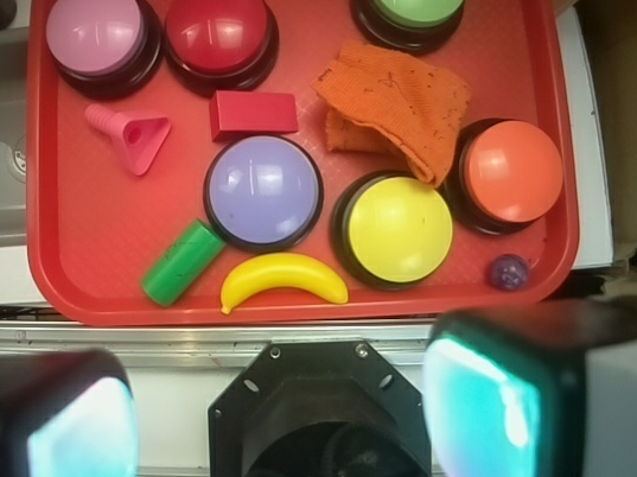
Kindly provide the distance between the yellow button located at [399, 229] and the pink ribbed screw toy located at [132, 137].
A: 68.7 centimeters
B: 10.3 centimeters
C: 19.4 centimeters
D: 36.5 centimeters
C

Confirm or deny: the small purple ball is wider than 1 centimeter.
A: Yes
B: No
A

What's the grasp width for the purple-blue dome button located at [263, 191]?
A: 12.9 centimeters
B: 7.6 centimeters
B

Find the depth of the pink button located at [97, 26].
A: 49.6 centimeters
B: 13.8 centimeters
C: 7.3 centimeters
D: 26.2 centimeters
D

